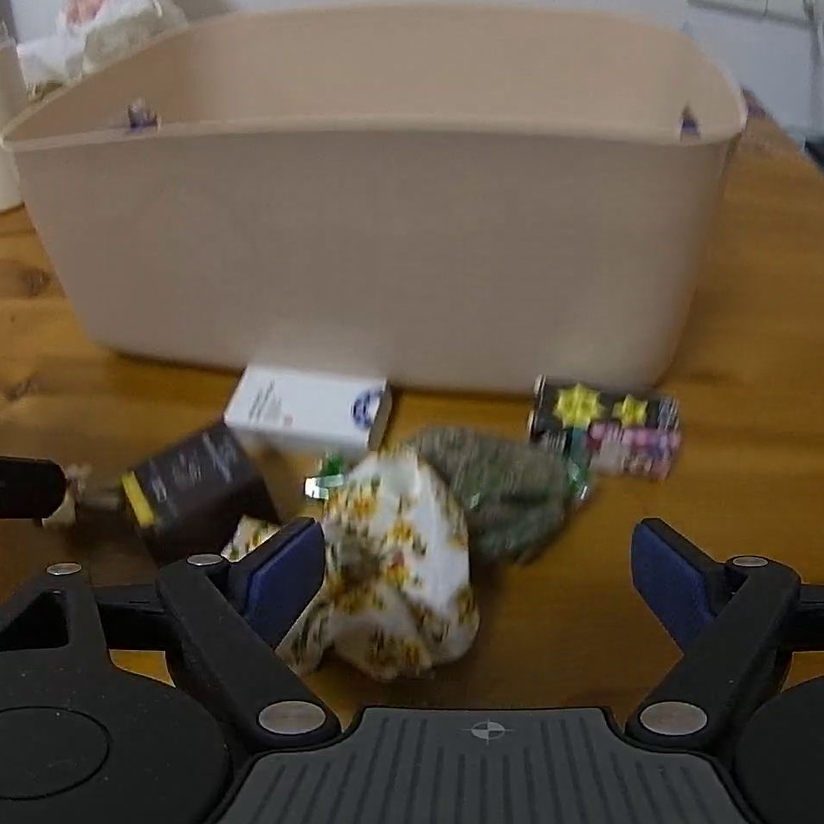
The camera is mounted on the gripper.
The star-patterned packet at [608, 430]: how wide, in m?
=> Around 0.030 metres.
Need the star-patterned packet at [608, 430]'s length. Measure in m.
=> Around 0.052 metres.
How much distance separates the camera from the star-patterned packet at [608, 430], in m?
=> Around 0.218 metres.
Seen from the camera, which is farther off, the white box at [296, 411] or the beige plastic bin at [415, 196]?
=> The white box.
